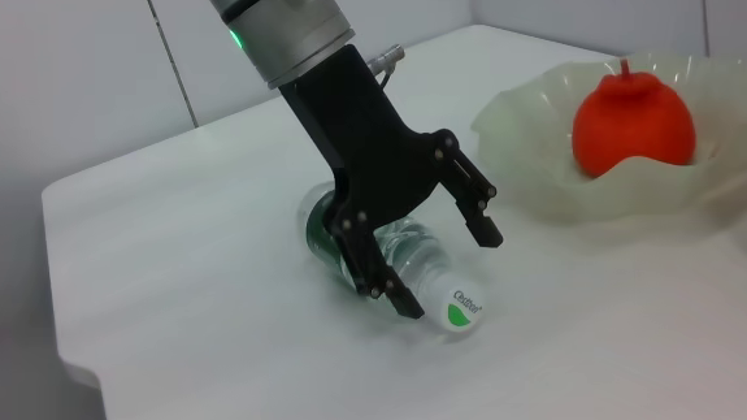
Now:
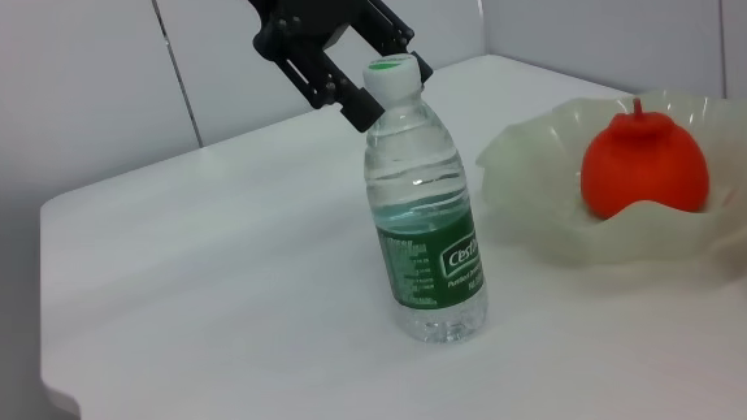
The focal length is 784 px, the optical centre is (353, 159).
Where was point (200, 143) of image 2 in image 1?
[195, 123]
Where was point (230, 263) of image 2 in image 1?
[235, 237]
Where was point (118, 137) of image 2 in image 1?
[113, 120]
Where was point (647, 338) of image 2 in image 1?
[643, 286]
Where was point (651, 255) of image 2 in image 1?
[643, 209]
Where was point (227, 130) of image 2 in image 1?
[221, 110]
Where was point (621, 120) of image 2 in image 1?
[609, 81]
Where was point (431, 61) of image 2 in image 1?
[418, 32]
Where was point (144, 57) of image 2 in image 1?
[135, 40]
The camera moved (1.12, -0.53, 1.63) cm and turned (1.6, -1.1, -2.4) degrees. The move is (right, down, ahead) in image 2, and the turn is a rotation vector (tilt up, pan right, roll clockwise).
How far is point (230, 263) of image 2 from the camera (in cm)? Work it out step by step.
Match in image 1: (235, 237)
Lens distortion: small
Without the rotation = (235, 237) rotated by (-1.6, 1.1, 2.4) degrees = (246, 254)
Disparity in x = 246 − 230 = 16 px
Pixels from centre = 246 − 353 = -107 px
Depth = (focal length × move right − pixels from centre × move ahead) / disparity = (784 × 1.12 − (-107) × 1.63) / 16 = (878.08 − (-174.41)) / 16 = 1052.49 / 16 = 65.8 cm
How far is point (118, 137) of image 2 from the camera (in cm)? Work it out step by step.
Match in image 1: (113, 120)
Lens distortion: small
Without the rotation = (113, 120) rotated by (-1.6, 1.1, 2.4) degrees = (131, 132)
Disparity in x = 131 − 118 = 13 px
Pixels from centre = 131 − 353 = -222 px
Depth = (focal length × move right − pixels from centre × move ahead) / disparity = (784 × 1.12 − (-222) × 1.63) / 13 = (878.08 − (-361.86)) / 13 = 1239.94 / 13 = 95.4 cm
